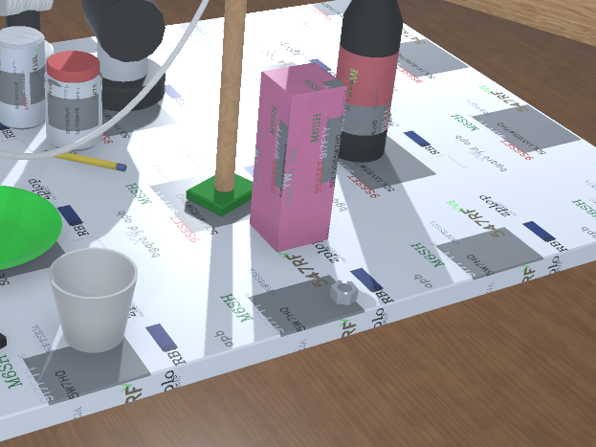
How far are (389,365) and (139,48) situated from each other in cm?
129.9

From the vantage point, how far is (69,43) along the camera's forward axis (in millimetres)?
1748

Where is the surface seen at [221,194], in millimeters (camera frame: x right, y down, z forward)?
(-92, -35, 1384)

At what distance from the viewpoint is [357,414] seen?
2.479 meters

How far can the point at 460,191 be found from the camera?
57.88 inches

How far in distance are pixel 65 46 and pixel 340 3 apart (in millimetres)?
503

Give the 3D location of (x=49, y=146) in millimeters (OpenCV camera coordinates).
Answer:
(-322, -99, 1475)

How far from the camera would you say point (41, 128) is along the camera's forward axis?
151.4 cm

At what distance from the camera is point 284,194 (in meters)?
1.275

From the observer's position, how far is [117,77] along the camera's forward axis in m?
1.571

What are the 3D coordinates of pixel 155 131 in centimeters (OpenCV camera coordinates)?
(-19.1, -12.3, 153.5)

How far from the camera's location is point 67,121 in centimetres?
144.0

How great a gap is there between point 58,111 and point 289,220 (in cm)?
35.0

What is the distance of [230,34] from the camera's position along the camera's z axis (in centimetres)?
128.1

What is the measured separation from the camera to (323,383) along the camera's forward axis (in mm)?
2557
